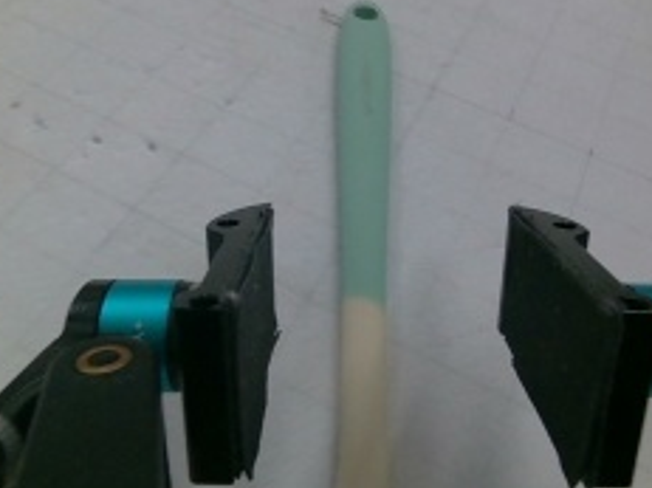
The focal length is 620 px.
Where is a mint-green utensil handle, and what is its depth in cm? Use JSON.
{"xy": [365, 49], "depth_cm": 18.3}
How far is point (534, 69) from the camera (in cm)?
19.0
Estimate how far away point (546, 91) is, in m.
0.185
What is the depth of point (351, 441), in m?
0.122
